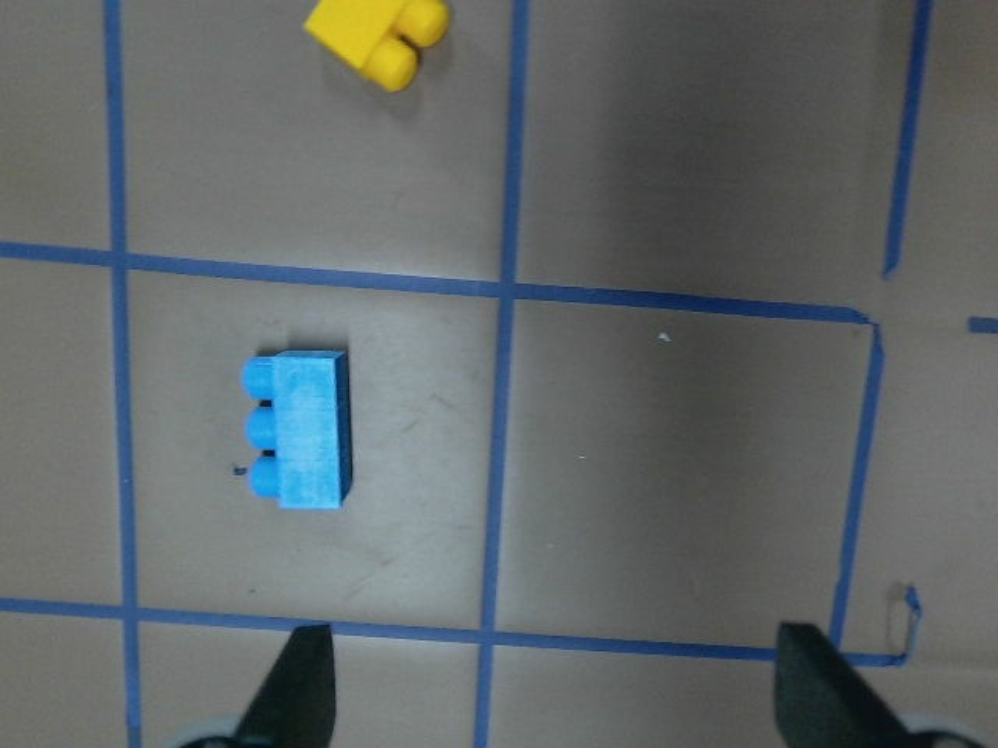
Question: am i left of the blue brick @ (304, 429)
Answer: nope

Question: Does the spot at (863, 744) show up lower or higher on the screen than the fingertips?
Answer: lower

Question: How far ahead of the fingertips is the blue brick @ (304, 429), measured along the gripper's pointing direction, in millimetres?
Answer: 275mm

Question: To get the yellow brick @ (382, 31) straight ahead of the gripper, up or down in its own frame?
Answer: up

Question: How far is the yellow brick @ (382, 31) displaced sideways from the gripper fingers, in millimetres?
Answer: left: 81mm

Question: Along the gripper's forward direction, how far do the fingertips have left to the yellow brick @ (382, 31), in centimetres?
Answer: 26.3cm

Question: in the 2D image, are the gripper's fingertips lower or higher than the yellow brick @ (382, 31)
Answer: lower

